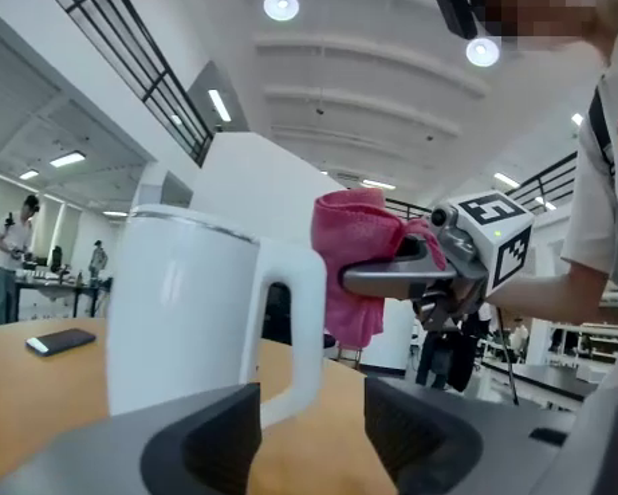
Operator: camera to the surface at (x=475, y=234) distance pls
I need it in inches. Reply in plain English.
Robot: In this image, the depth of the surface at (x=475, y=234) is roughly 6.4 in.
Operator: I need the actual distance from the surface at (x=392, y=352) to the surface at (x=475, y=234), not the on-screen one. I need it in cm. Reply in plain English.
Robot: A straight line from the surface at (x=392, y=352) to the surface at (x=475, y=234) would be 338.2 cm long.
